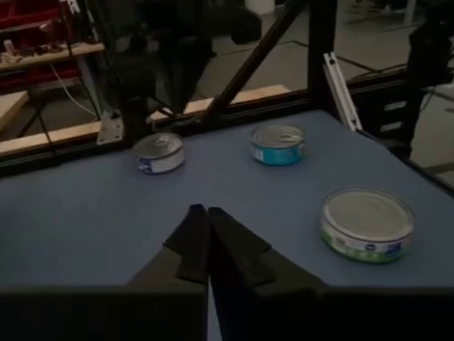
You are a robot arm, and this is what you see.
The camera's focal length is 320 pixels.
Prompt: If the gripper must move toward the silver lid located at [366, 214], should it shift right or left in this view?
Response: right

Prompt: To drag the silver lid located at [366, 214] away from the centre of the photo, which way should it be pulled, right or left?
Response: right

